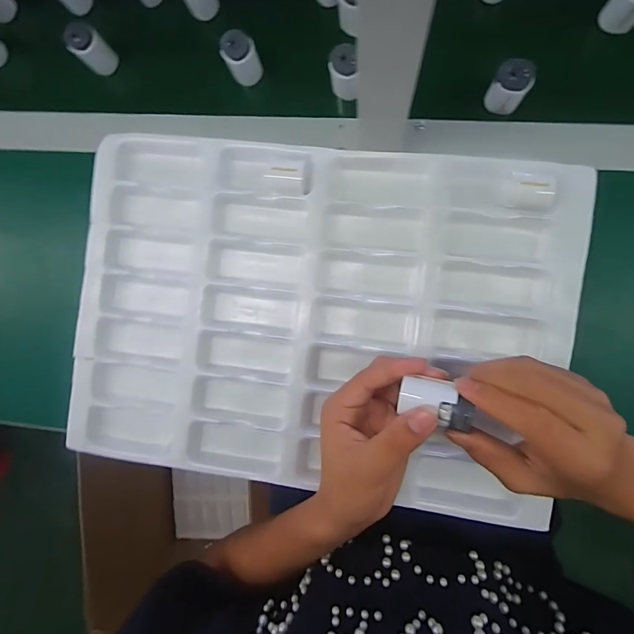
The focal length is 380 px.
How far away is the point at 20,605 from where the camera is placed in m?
1.201

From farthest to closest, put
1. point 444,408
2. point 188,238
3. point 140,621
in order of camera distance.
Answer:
point 188,238, point 140,621, point 444,408

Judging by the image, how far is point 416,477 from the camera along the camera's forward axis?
0.339 metres

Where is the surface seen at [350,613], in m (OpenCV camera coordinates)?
(0.025, 0.223, 0.285)

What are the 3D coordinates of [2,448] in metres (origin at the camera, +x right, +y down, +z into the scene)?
(-0.925, 0.386, 1.117)

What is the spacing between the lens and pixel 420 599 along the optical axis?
290 mm

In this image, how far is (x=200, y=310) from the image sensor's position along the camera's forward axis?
36.6 centimetres

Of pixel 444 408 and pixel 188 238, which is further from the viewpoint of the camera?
pixel 188 238

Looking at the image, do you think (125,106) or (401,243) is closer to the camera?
(401,243)

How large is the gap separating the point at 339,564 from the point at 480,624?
116 millimetres

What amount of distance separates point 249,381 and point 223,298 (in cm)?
8.5

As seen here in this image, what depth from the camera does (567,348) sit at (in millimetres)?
325

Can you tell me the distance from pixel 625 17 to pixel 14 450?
157.8 cm

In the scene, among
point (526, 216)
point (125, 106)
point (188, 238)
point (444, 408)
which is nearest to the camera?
point (444, 408)

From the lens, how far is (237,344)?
376mm

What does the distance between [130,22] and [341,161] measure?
30.0cm

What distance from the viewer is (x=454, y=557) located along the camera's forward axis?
13.11 inches

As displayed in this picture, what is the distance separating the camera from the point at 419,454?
0.340 meters

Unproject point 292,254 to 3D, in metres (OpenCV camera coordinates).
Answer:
(-0.023, -0.059, 0.357)

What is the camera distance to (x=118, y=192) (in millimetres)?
372

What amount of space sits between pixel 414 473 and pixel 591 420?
0.160 meters

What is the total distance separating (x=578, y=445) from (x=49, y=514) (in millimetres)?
1587
